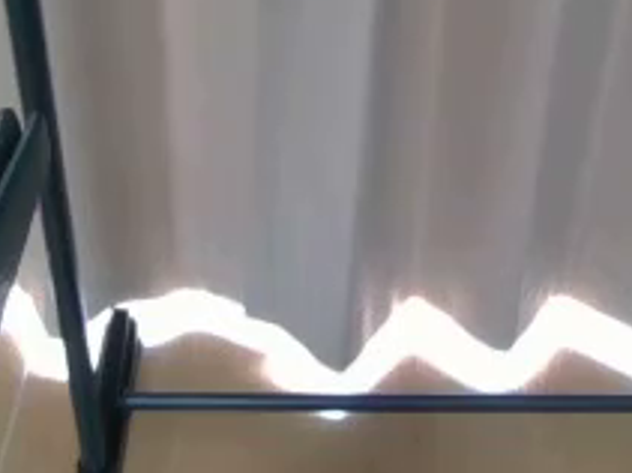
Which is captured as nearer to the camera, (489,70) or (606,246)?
(489,70)

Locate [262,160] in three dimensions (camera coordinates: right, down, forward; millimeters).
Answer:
(-52, -72, 907)

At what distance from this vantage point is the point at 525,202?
920 mm

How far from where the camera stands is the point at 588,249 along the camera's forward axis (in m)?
0.992

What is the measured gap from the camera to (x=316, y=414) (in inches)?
39.25

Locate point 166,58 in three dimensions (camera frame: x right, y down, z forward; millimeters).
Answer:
(-138, -164, 883)

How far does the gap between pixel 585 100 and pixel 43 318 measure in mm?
589

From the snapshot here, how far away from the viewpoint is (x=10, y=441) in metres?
0.965

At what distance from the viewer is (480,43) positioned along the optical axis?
0.828 metres

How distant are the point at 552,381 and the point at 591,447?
8.2 cm

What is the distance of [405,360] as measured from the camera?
3.406ft

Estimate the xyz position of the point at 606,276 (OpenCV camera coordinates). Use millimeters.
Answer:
(299, 40, 1011)

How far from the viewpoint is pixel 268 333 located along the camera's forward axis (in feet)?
3.446

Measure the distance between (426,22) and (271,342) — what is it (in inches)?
15.66

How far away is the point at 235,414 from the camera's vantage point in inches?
39.21

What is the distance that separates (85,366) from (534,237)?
1.450 feet

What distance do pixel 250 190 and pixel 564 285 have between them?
1.140 ft

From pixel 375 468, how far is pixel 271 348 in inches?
6.97

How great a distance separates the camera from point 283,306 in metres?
1.004
